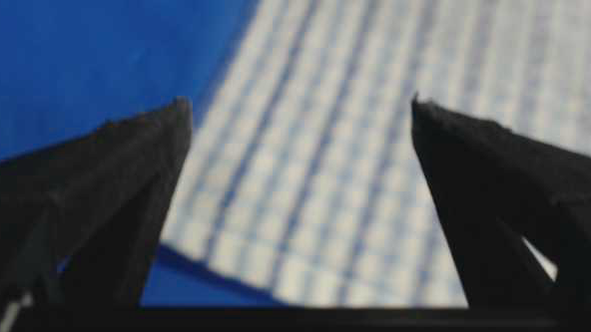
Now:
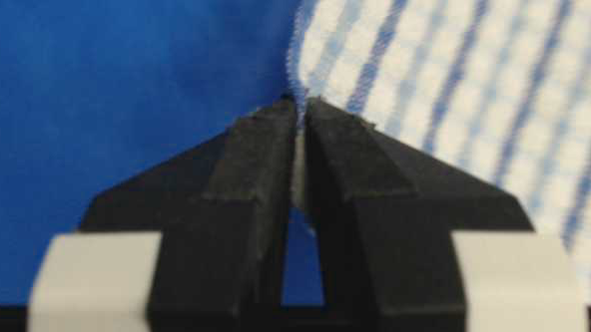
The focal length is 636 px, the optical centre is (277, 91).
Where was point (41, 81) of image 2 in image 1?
[6, 145]
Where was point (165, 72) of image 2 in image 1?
hidden
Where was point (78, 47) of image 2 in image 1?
[37, 119]
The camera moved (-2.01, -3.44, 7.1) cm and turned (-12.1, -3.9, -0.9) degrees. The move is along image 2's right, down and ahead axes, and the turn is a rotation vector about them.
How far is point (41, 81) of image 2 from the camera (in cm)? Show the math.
In image 1: (6, 145)
Lens distortion: small
Without the rotation = (6, 145) rotated by (12.1, 3.9, 0.9) degrees = (55, 7)
Shift in y = 7 - 81 = -74 px
Pixels from centre = 7 - 91 = -84 px
Depth = (focal length * move down - pixels from centre * move ahead) / shift = (636 * (-3.44) - (-84) * 7.1) / (-74) = (-2187.84 - (-596.4)) / (-74) = -1591.44 / (-74) = 21.5 cm
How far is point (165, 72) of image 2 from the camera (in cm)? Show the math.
In image 1: hidden, so can't triangulate
Estimated depth ~ 21.5 cm
